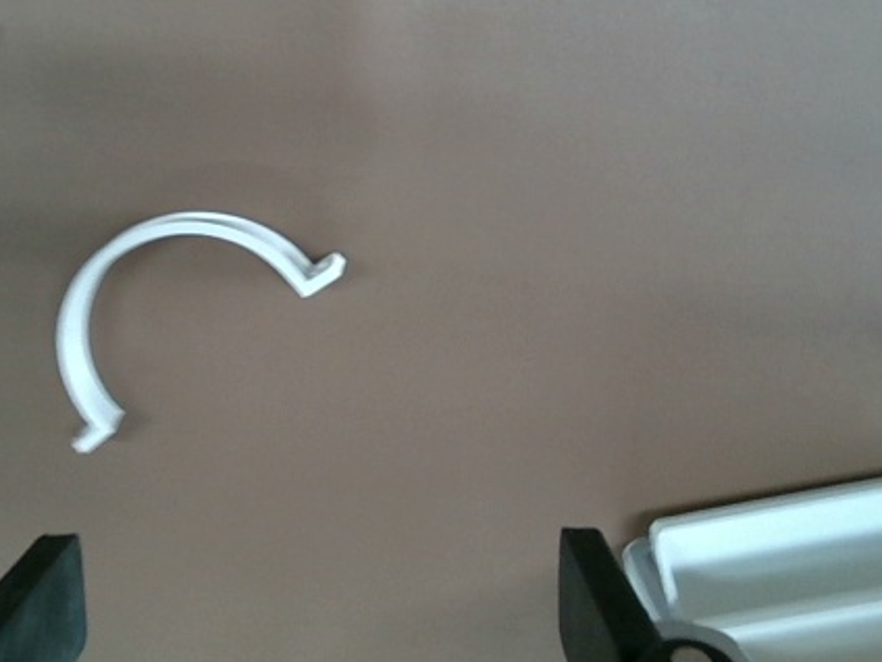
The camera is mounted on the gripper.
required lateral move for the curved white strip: Left.
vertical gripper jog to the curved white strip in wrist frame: Up 15 millimeters.
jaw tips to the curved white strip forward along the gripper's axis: 311 millimeters.
